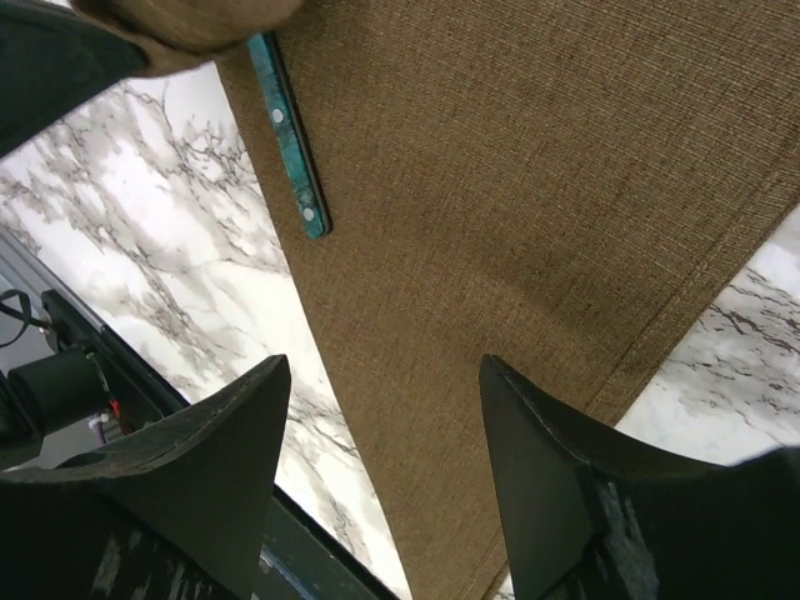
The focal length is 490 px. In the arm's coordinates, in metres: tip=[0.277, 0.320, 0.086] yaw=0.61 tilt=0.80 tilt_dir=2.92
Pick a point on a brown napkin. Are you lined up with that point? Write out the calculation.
Brown napkin: pixel (181, 34)
Where the gripper would land, going straight down: (482, 307)
Offset right in the image ≈ -0.082 m
Offset up in the image ≈ 0.101 m
Image right, in the arm's axes = (cos(yaw), sin(yaw)) = (cos(0.61), sin(0.61)) = (0.820, 0.573)
Image up, in the arm's axes = (-sin(yaw), cos(yaw)) = (-0.573, 0.820)
Move = offset right * image right + offset up * image up = -0.082 * (0.820, 0.573) + 0.101 * (-0.573, 0.820) = (-0.125, 0.036) m
Goal = tip + move = (0.277, 0.320) + (-0.125, 0.036) = (0.152, 0.356) m
Distance to move = sqrt((-0.125)^2 + 0.036^2) = 0.130 m
Lined up (within 0.02 m)? 0.130 >= 0.02, so no
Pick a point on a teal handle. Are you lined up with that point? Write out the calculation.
Teal handle: pixel (265, 55)
Where the gripper would land, going straight down: (482, 307)
Offset right in the image ≈ -0.100 m
Offset up in the image ≈ 0.103 m
Image right, in the arm's axes = (cos(yaw), sin(yaw)) = (cos(0.61), sin(0.61)) = (0.820, 0.573)
Image up, in the arm's axes = (-sin(yaw), cos(yaw)) = (-0.573, 0.820)
Move = offset right * image right + offset up * image up = -0.100 * (0.820, 0.573) + 0.103 * (-0.573, 0.820) = (-0.141, 0.027) m
Goal = tip + move = (0.277, 0.320) + (-0.141, 0.027) = (0.136, 0.347) m
Distance to move = sqrt((-0.141)^2 + 0.027^2) = 0.144 m
Lined up (within 0.02 m)? 0.144 >= 0.02, so no
